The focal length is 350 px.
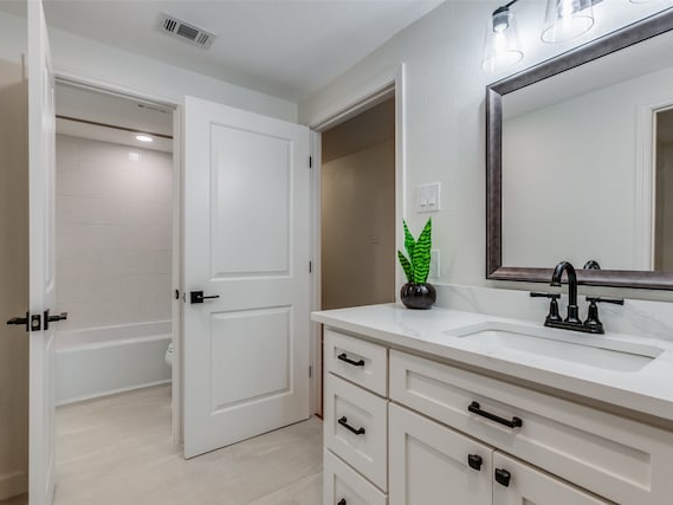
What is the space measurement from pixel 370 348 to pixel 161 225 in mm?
3243

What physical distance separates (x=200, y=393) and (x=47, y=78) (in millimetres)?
1662

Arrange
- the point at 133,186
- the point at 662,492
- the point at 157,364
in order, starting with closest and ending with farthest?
the point at 662,492
the point at 157,364
the point at 133,186

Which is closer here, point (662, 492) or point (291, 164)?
point (662, 492)

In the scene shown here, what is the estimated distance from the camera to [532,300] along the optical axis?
1243 millimetres

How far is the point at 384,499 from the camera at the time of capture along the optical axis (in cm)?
108

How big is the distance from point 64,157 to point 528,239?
380 centimetres

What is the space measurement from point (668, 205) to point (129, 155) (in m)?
3.97

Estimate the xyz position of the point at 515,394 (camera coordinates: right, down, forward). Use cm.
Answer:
(39, 31, 78)

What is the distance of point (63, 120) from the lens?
2740 mm

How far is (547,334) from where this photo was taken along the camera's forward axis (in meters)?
1.11

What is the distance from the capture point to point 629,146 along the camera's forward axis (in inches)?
42.0

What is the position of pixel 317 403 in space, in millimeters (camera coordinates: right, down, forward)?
(-139, 1075, 2478)

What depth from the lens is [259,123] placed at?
85.5 inches

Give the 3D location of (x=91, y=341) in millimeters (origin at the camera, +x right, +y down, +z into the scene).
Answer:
(-2299, 831, 3212)

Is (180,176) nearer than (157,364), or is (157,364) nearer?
(180,176)

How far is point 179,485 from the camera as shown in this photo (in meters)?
1.66

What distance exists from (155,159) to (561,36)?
141 inches

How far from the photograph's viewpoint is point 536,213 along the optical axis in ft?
4.21

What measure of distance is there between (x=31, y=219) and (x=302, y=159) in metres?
1.53

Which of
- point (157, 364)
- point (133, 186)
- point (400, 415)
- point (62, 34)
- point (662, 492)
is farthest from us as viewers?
point (133, 186)

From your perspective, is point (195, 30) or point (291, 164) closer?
point (195, 30)

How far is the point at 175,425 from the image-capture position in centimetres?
202
